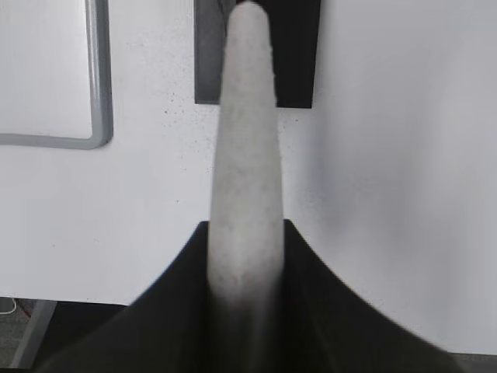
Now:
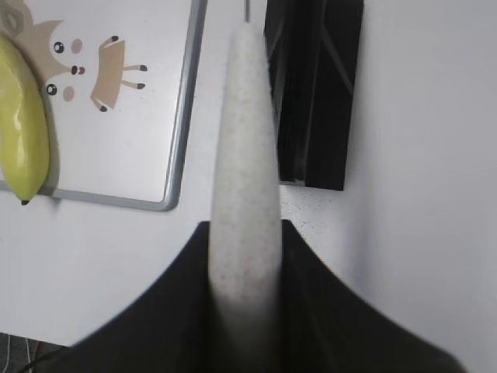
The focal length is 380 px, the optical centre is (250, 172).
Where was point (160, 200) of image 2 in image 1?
[89, 135]
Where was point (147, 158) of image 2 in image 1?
[60, 81]
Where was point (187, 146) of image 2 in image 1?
[111, 61]
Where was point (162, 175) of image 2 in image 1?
[85, 103]
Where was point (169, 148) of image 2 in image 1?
[87, 67]
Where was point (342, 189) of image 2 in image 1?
[310, 106]
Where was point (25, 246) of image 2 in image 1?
out of view
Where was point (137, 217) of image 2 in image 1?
[63, 156]
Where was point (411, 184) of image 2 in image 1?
[389, 96]
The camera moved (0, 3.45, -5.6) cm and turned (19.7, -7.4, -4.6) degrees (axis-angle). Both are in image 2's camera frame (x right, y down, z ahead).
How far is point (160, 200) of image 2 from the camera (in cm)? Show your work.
Match in image 1: (89, 135)
Lens distortion: small
Without the rotation = (89, 135) rotated by (-19.7, 7.4, 4.6) degrees = (140, 256)
Parallax in y = 256 - 200 = 56 px
Pixels from centre = 256 - 172 = 84 px
Depth = (focal length * move down - pixels from centre * move ahead) / parallax = (380 * 3.45 - 84 * (-5.6)) / 56 = (1311 - (-470.4)) / 56 = 1781.4 / 56 = 31.8 cm
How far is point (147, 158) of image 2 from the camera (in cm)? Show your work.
Match in image 1: (60, 81)
Lens distortion: small
Without the rotation = (60, 81) rotated by (-19.7, 7.4, 4.6) degrees = (124, 203)
Parallax in y = 203 - 158 = 45 px
Pixels from centre = 203 - 172 = 31 px
Depth = (focal length * move down - pixels from centre * move ahead) / parallax = (380 * 3.45 - 31 * (-5.6)) / 45 = (1311 - (-173.6)) / 45 = 1484.6 / 45 = 33.0 cm
